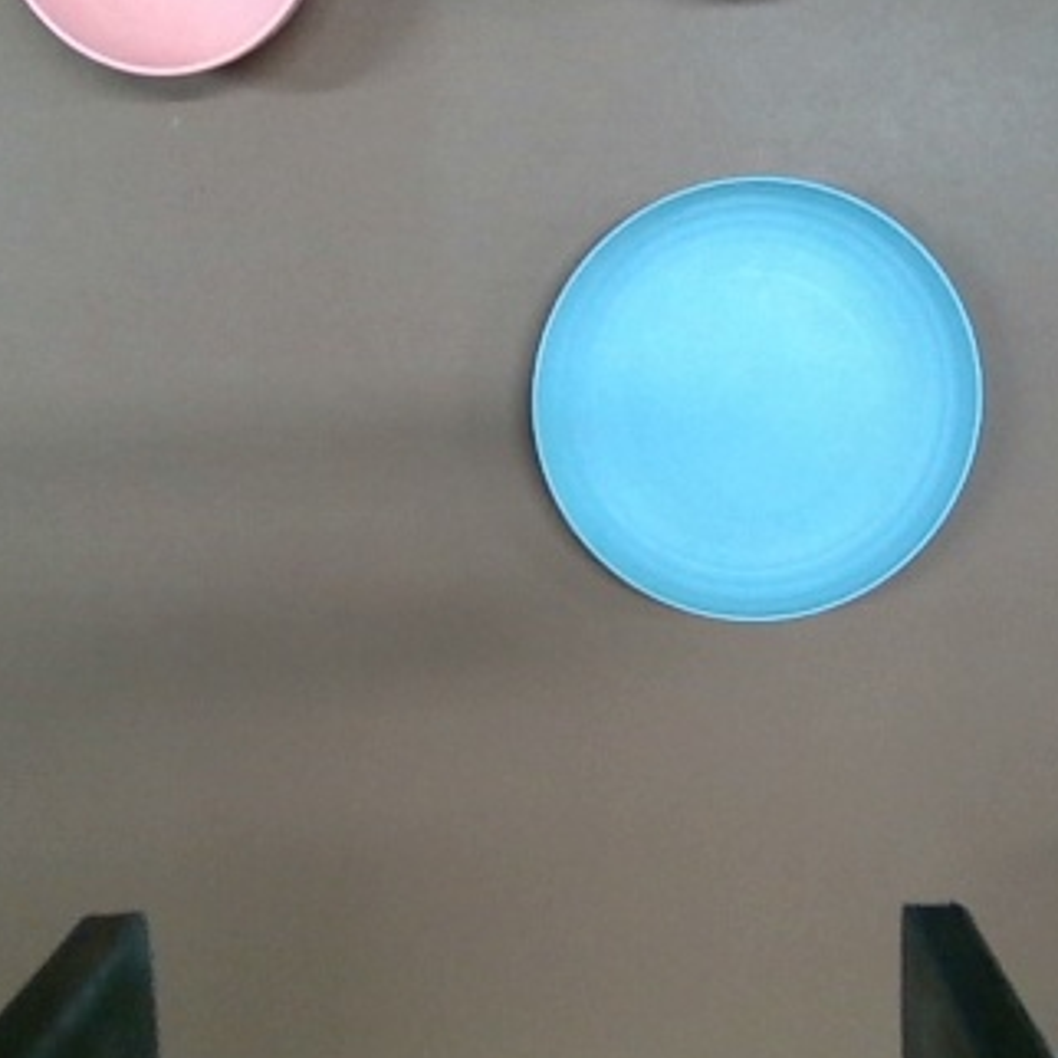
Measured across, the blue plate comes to 20.3 cm.
